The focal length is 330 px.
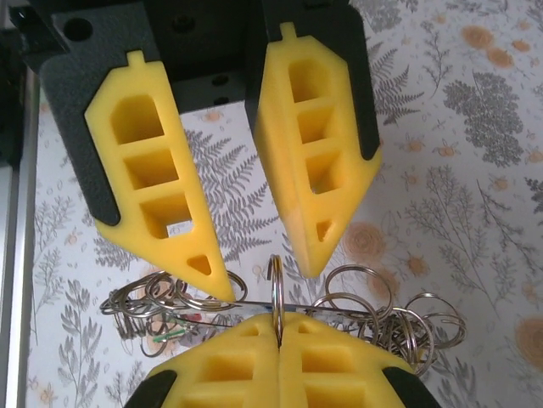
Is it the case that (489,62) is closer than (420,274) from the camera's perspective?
No

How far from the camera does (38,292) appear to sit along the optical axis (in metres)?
0.297

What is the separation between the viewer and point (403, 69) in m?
0.404

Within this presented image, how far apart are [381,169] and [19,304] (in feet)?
1.206

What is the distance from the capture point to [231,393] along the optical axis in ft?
0.188

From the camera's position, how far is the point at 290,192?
0.095m

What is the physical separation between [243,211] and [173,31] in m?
0.242

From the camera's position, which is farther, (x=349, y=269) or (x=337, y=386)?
(x=349, y=269)

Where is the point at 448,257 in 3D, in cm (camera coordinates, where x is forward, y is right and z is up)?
(31.3, 16.6, -5.1)

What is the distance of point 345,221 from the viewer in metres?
0.091

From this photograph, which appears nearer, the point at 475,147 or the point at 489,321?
the point at 489,321

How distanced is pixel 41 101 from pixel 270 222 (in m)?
0.306

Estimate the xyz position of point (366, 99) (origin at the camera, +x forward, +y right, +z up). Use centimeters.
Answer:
(8.8, 2.5, 2.8)

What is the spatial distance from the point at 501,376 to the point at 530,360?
0.101ft

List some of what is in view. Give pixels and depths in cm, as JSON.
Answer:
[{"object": "green tag", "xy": [165, 337], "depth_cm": 27.7}]

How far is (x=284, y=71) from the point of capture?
8.4 centimetres

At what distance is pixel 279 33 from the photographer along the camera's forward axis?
8.2 cm

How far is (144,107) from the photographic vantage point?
3.19 inches
